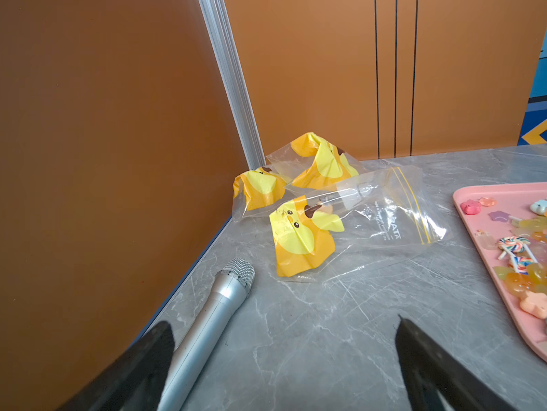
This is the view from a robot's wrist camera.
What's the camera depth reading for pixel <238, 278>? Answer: roughly 28.3 centimeters
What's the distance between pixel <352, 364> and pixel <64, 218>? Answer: roughly 34.3 centimeters
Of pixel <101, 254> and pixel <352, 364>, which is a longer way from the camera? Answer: pixel <101, 254>
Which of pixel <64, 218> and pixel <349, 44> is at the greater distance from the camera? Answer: pixel <349, 44>
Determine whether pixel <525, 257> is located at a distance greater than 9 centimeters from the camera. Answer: yes
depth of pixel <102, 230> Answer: roughly 31.2 centimeters
